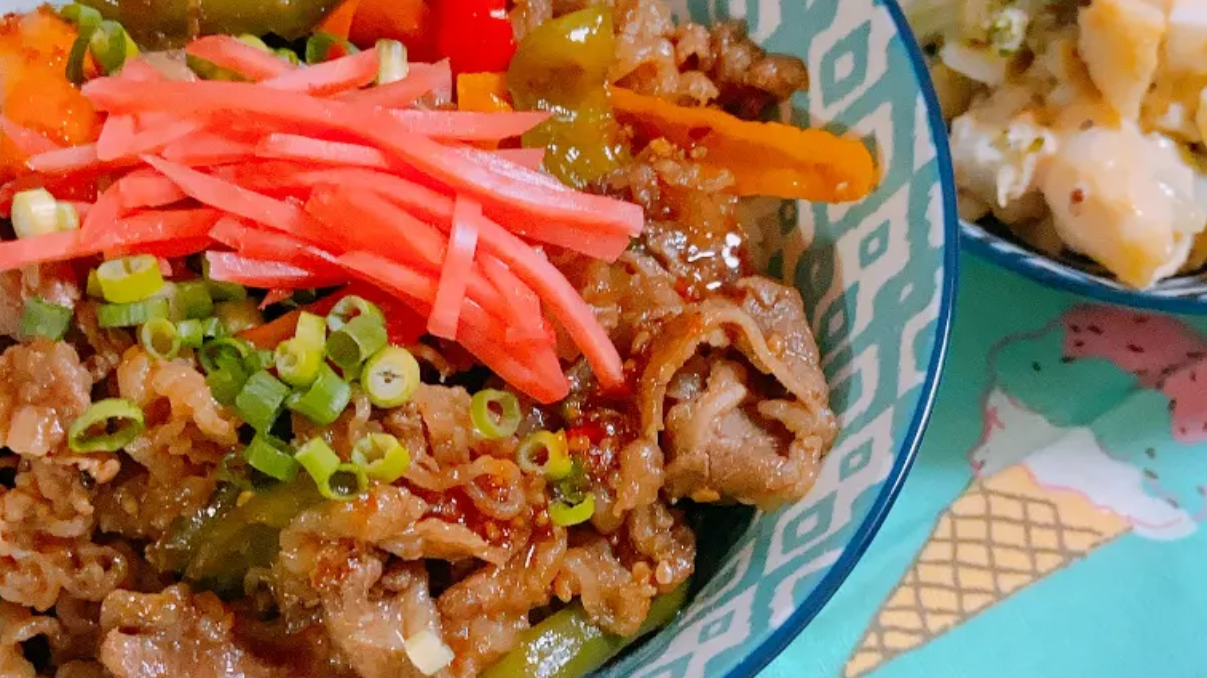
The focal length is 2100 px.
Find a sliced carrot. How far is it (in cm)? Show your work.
Position in the image: (760, 149)
Edges: (609, 98), (875, 185)
Size in pixels = sqrt((875 - 609)**2 + (185 - 98)**2) = 280 px
Actual size ~ 3.8 cm
Depth = focal length * actual size / size in pixels = 2100 * 3.8 / 280 = 28.5 cm
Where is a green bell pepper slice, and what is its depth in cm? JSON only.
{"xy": [249, 2], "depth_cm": 28.9}
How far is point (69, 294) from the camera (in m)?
0.27
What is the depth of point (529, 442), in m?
0.27
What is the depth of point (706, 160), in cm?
28.9
